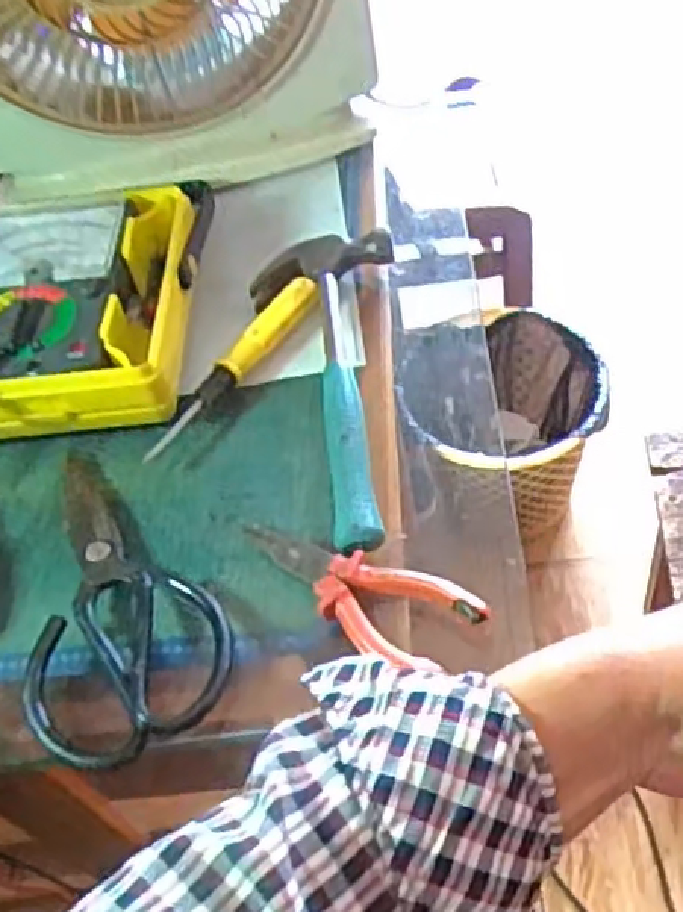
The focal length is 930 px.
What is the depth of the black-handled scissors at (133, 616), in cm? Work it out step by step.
Edges: (99, 464), (46, 751)
True size across the line of sight ≈ 14.7 cm
Apparent size = √((99 - 46)² + (751 - 464)²) = 292 px
Depth = focal length × true size / apparent size = 930 × 14.7 / 292 = 46.8 cm
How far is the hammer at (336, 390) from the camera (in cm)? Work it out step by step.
Edges: (342, 236), (332, 546)
True size across the line of sight ≈ 17.7 cm
Apparent size = √((342 - 332)² + (546 - 236)²) = 310 px
Depth = focal length × true size / apparent size = 930 × 17.7 / 310 = 53.1 cm
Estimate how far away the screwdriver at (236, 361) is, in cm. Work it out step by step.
Edges: (317, 282), (145, 454)
True size across the line of sight ≈ 14.2 cm
Apparent size = √((317 - 145)² + (454 - 282)²) = 243 px
Depth = focal length × true size / apparent size = 930 × 14.2 / 243 = 54.3 cm
